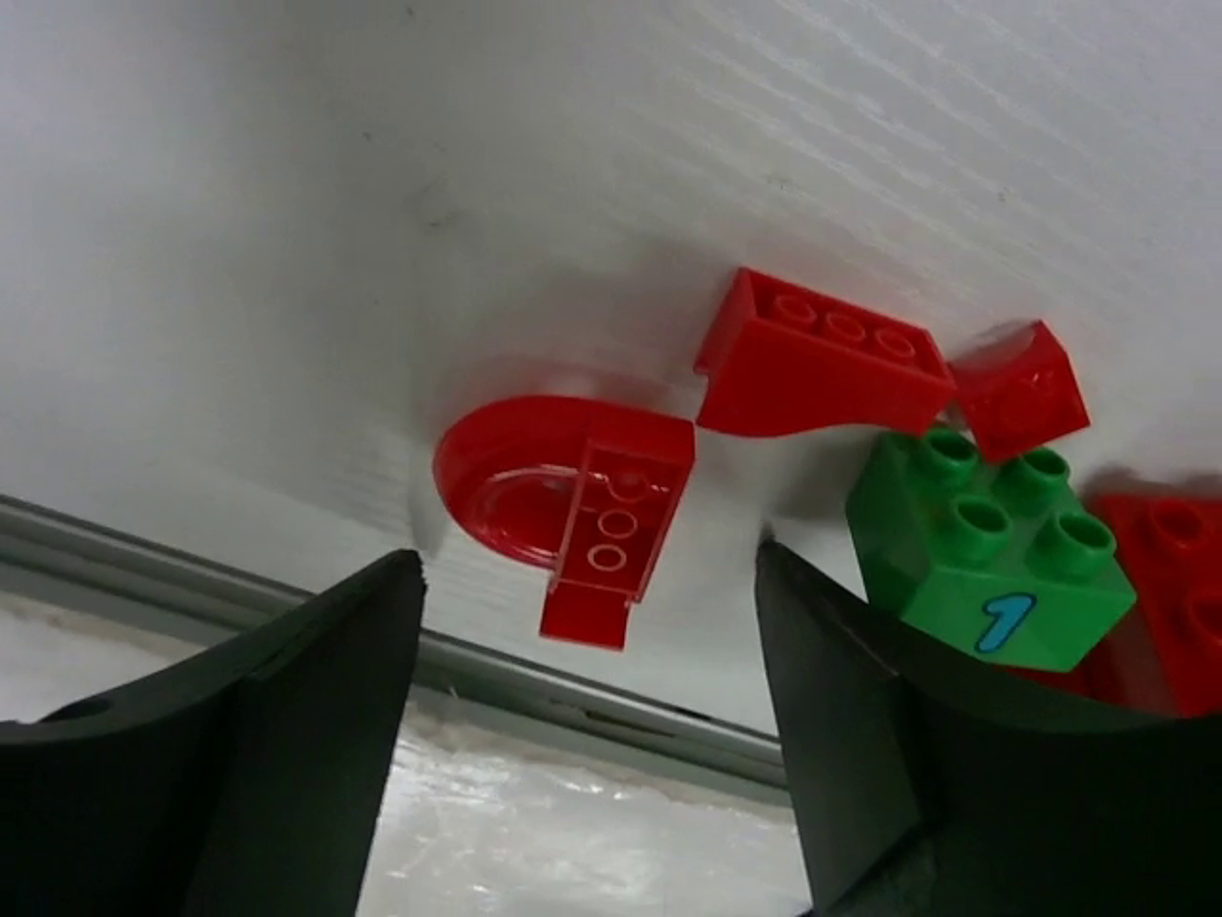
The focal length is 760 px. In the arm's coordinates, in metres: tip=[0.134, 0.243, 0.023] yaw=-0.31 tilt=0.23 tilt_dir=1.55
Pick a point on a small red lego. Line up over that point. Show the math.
Small red lego: pixel (1020, 400)
Spot straight below the gripper: (588, 561)
Offset right in the image ~ 0.069 m
Offset up in the image ~ 0.042 m
Image right, in the arm's axes = (cos(yaw), sin(yaw)) = (cos(-0.31), sin(-0.31)) = (0.952, -0.305)
Image up, in the arm's axes = (-sin(yaw), cos(yaw)) = (0.305, 0.952)
Move = offset right * image right + offset up * image up = 0.069 * (0.952, -0.305) + 0.042 * (0.305, 0.952) = (0.078, 0.019) m
New position = tip + move = (0.134, 0.243) + (0.078, 0.019) = (0.212, 0.262) m
Length of the move = sqrt(0.078**2 + 0.019**2) = 0.080 m
Lined up to begin with (within 0.02 m)? 0.080 >= 0.02, so no
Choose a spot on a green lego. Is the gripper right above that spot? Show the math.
Green lego: pixel (986, 554)
Spot straight below the gripper: (588, 561)
Offset right in the image ~ 0.061 m
Offset up in the image ~ 0.029 m
Image right, in the arm's axes = (cos(yaw), sin(yaw)) = (cos(-0.31), sin(-0.31)) = (0.952, -0.305)
Image up, in the arm's axes = (-sin(yaw), cos(yaw)) = (0.305, 0.952)
Move = offset right * image right + offset up * image up = 0.061 * (0.952, -0.305) + 0.029 * (0.305, 0.952) = (0.067, 0.009) m
New position = tip + move = (0.134, 0.243) + (0.067, 0.009) = (0.201, 0.252) m
Length of the move = sqrt(0.067**2 + 0.009**2) = 0.068 m
Lined up (within 0.02 m)? 0.068 >= 0.02, so no
